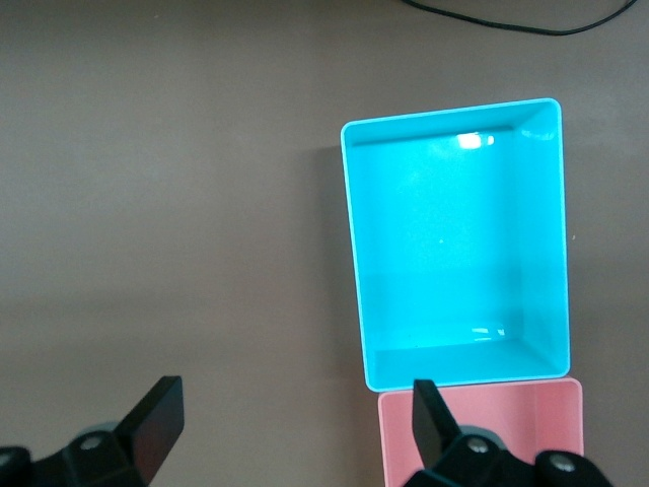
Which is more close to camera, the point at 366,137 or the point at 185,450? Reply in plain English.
Between the point at 366,137 and the point at 185,450, the one that comes first in depth is the point at 366,137.
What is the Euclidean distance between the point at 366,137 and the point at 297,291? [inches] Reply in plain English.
Between the point at 366,137 and the point at 297,291, the distance is 9.3 inches.
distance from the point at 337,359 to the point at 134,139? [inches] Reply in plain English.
The estimated distance from the point at 134,139 to the point at 337,359 is 17.0 inches.
